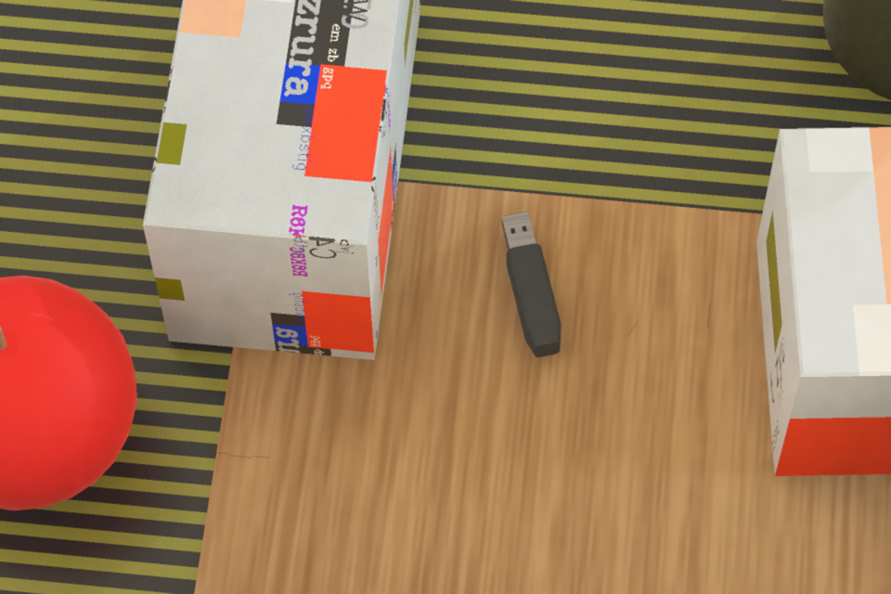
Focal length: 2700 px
[request] Give me the depth of the spot at pixel (x=648, y=36). Answer in metres.
[reply] 0.845 m
[request] how far away is the spot at pixel (x=406, y=122) from the camera in this shot
Answer in metres.
[reply] 0.832 m
[request] How far is the plug at (x=531, y=286) away from the spot at pixel (x=297, y=25) (metres)?
[reply] 0.104 m
[request] What distance separates the spot at pixel (x=745, y=423) from the camera (metres)?
[reply] 0.785 m
[request] Range to the plug at (x=531, y=286) (metres)?
[reply] 0.792 m
[request] How far is it from the spot at pixel (x=220, y=100) over to the spot at pixel (x=269, y=126) (metres)?
[reply] 0.016 m
[request] Camera-to-spot at pixel (x=220, y=100) range (metres)?
[reply] 0.749 m
